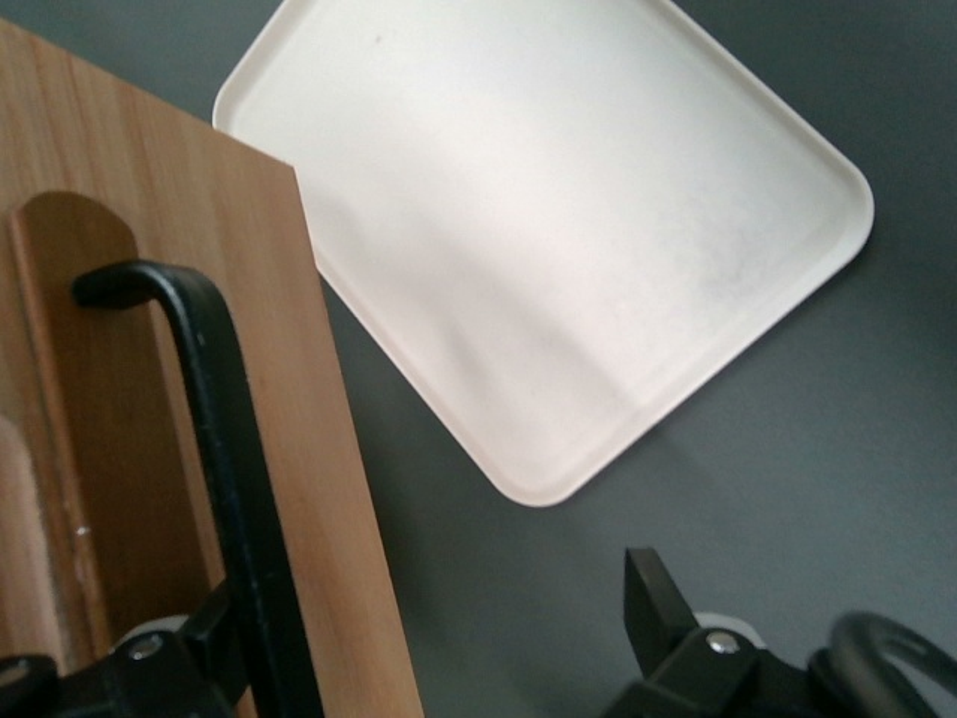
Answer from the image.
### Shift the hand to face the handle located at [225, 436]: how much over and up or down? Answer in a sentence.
The offset is 0.04 m to the left and 0.04 m up.

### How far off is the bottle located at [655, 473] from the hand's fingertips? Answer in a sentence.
I can't see the bottle here.

